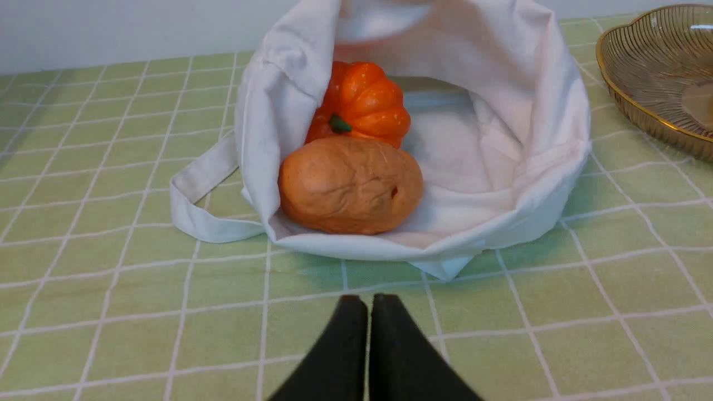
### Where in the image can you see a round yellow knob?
round yellow knob not visible

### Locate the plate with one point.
<658, 83>

